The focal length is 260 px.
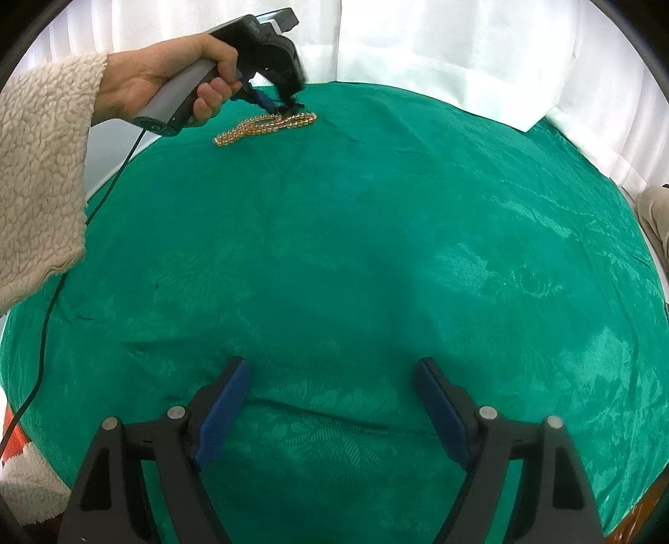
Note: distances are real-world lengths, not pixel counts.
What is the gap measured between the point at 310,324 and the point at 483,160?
0.902 ft

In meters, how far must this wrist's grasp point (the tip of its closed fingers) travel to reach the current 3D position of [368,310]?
0.032

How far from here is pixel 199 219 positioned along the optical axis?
0.174m

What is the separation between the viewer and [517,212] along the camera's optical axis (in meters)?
0.186

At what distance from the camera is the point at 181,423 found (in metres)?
0.063

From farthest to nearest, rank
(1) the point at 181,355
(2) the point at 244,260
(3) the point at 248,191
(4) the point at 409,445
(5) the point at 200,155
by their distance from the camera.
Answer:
(5) the point at 200,155
(3) the point at 248,191
(2) the point at 244,260
(1) the point at 181,355
(4) the point at 409,445

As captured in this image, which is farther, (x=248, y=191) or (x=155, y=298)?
(x=248, y=191)

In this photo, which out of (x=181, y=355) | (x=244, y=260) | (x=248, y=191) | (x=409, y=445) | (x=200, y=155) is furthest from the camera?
(x=200, y=155)

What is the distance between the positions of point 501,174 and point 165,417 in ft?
1.112

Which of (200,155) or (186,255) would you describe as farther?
(200,155)

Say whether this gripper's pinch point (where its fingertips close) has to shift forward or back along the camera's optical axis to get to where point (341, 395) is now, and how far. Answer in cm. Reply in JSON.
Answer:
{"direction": "back", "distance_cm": 1.9}

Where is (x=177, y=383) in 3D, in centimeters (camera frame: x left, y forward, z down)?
(7.9, 10.9, 4.7)

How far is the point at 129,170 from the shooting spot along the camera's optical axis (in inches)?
9.44

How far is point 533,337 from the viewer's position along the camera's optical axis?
12.4cm

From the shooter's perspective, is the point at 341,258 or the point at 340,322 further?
the point at 341,258

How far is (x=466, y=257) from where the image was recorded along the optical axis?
15.4cm

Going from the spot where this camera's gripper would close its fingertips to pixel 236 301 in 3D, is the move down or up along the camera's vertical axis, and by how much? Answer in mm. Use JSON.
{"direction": "up", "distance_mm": 31}

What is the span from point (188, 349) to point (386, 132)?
0.938 feet

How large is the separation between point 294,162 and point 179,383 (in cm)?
20.0

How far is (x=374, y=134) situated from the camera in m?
0.247

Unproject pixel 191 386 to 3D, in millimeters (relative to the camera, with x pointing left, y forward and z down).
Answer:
(70, 109, 47)

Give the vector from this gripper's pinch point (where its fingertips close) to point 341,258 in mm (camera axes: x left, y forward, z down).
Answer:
(-5, 23, -56)

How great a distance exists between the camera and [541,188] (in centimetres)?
21.6

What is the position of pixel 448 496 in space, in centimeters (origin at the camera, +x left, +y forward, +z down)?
(-5.4, 8.2, 9.6)

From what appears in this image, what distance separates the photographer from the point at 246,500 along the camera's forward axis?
0.267 feet

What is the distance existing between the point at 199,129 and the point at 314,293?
0.328 metres

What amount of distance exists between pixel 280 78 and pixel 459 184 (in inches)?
8.69
